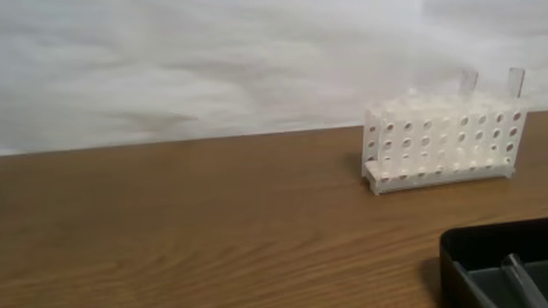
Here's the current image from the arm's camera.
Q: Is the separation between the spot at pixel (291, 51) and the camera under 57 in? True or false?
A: True.
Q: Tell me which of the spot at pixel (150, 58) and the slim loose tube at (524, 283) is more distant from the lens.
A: spot at pixel (150, 58)
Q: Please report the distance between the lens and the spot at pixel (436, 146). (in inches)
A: 18.5
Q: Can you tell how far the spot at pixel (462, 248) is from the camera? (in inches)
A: 13.5
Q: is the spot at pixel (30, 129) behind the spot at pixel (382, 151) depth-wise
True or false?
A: True.
